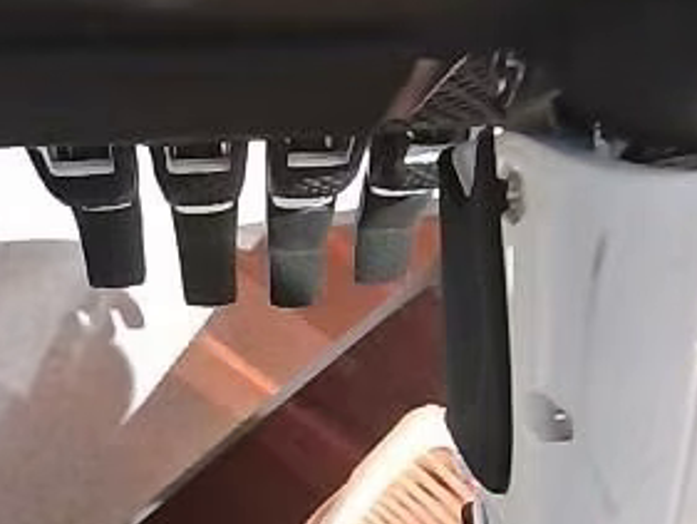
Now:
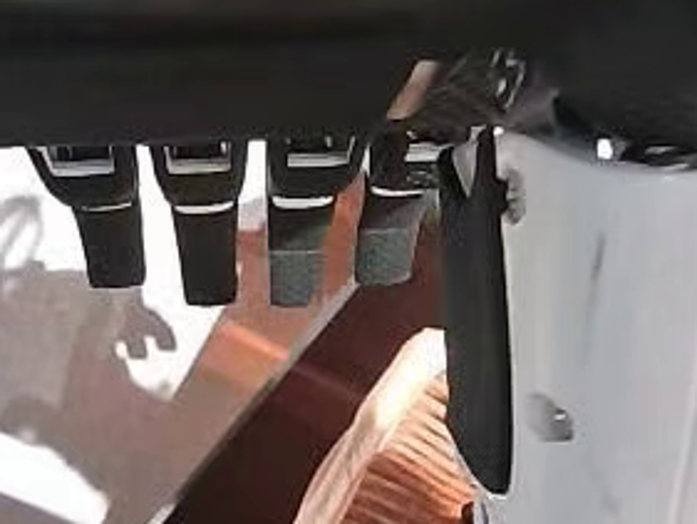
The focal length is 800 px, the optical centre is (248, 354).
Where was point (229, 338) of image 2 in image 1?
[213, 358]
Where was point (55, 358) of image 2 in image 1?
[31, 350]
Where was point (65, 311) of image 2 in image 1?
[48, 304]
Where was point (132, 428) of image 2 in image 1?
[96, 430]
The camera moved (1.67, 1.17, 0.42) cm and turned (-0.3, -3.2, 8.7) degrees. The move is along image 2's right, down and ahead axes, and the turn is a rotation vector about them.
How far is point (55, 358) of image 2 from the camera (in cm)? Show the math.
Same point in image 1: (31, 350)
Lens distortion: small
Corrected for the turn = (31, 350) rotated by (0.3, 3.2, -8.7) degrees = (80, 375)
Disparity in x = 80 - 55 = 25 px
Pixels from centre = 80 - 248 = -168 px
Depth = (focal length * move right - pixels from centre * move ahead) / disparity = (800 * 1.67 - (-168) * 0.42) / 25 = (1336 - (-70.56)) / 25 = 1406.56 / 25 = 56.3 cm
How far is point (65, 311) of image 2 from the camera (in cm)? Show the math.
Same point in image 1: (48, 304)
Lens distortion: small
Corrected for the turn = (48, 304) rotated by (0.3, 3.2, -8.7) degrees = (89, 328)
Disparity in x = 89 - 65 = 24 px
Pixels from centre = 89 - 248 = -159 px
Depth = (focal length * move right - pixels from centre * move ahead) / disparity = (800 * 1.67 - (-159) * 0.42) / 24 = (1336 - (-66.78)) / 24 = 1402.78 / 24 = 58.4 cm
